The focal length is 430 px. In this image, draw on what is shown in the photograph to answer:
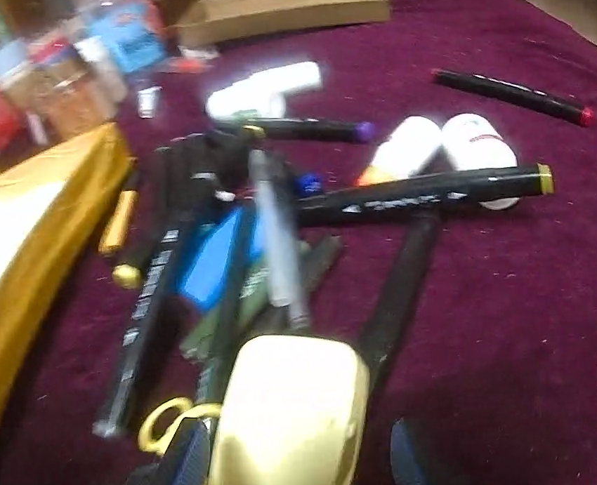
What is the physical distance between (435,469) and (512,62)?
429 millimetres

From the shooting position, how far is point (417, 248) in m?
0.200

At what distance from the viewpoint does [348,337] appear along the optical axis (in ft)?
0.601

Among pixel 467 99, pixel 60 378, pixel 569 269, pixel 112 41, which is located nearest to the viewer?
pixel 569 269

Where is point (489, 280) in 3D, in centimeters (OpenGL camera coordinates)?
(8.9, -1.5, -18.7)

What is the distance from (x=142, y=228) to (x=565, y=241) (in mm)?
264

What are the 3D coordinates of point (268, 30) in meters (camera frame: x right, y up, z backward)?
(-0.041, 0.312, -0.576)

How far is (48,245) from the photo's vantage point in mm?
240

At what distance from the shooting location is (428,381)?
158 mm

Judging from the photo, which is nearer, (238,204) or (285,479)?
(285,479)

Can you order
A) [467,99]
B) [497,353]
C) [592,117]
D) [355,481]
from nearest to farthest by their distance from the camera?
[355,481], [497,353], [592,117], [467,99]

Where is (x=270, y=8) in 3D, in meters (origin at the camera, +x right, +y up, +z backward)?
(-0.048, 0.429, -0.704)

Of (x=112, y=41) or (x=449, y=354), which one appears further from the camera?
(x=112, y=41)

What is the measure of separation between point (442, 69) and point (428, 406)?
12.12 inches

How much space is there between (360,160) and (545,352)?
17.6 centimetres

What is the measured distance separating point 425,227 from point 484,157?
2.05 inches

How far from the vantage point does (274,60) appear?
51.1 centimetres

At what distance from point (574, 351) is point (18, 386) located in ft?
0.951

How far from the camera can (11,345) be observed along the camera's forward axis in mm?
195

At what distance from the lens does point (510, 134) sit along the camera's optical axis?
277mm

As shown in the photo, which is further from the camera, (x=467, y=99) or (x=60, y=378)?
(x=467, y=99)

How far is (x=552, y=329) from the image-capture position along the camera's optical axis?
6.29 inches

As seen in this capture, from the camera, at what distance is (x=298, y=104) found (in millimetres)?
382
